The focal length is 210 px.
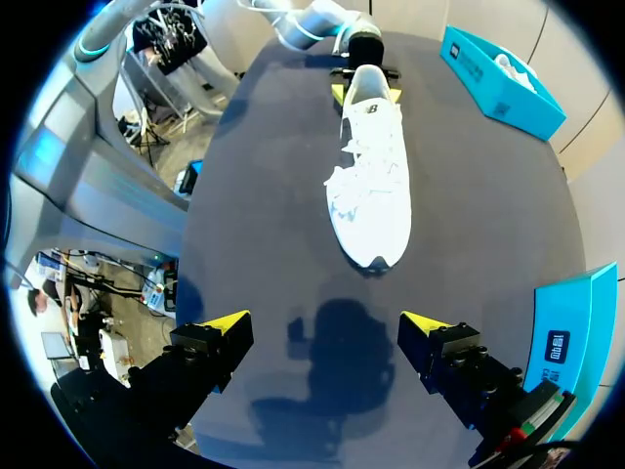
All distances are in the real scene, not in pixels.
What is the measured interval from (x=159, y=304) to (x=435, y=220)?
1.113 m

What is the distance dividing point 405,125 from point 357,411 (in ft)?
1.581

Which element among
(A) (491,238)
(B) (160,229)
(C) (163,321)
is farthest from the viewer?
(C) (163,321)

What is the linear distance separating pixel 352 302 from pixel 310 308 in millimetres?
56

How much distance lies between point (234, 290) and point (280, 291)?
7.3 cm

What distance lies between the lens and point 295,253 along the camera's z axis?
28.1cm

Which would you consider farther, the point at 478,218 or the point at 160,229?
the point at 160,229

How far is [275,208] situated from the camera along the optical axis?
0.303 meters

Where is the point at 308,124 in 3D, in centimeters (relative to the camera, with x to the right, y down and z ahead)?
(-3.4, -21.7, 34.3)

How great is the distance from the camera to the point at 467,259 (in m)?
0.252

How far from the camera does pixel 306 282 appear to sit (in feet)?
0.885

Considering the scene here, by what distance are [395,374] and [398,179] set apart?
9.89 inches

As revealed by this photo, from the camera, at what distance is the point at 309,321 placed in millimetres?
256

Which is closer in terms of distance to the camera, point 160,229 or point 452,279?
point 452,279

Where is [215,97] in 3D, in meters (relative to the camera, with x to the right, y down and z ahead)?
(-1.168, -1.508, 1.543)

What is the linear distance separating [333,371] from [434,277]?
7.35 inches

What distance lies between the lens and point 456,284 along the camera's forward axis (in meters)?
0.245

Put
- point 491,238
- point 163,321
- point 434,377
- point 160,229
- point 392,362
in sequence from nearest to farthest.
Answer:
point 434,377 → point 392,362 → point 491,238 → point 160,229 → point 163,321

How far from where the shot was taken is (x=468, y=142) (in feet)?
0.993

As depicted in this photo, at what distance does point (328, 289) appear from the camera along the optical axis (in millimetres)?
265

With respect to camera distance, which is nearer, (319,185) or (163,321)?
(319,185)

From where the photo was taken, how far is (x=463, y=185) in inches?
11.08

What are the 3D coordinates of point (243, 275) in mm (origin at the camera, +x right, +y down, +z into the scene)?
(-121, 51, 281)
